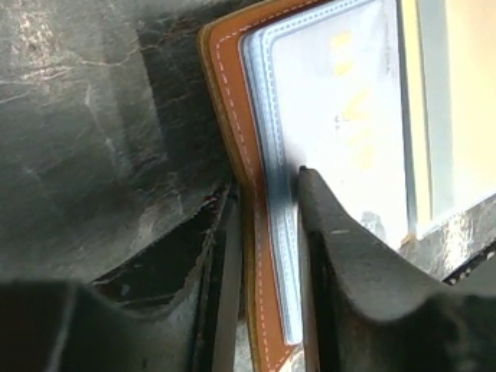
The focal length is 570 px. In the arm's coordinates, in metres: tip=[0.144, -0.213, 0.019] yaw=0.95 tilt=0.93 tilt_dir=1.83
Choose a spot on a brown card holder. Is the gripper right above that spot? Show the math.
Brown card holder: at (218, 42)
Where the gripper would land: (269, 187)
Error right in the image: about -0.017 m
Error up in the image: about 0.038 m
Image right, in the arm's axes = (cos(yaw), sin(yaw)) = (cos(0.95), sin(0.95)) = (0.582, 0.813)
Image up, in the arm's axes = (-sin(yaw), cos(yaw)) = (-0.813, 0.582)
Move = error right * image right + error up * image up = -0.017 * (0.582, 0.813) + 0.038 * (-0.813, 0.582) = (-0.041, 0.008) m
Goal = tip + move = (0.144, -0.213) + (-0.041, 0.008) = (0.103, -0.205) m
Length of the move = sqrt((-0.041)^2 + 0.008^2) = 0.042 m
Lined up (within 0.02 m)? 0.042 >= 0.02, so no
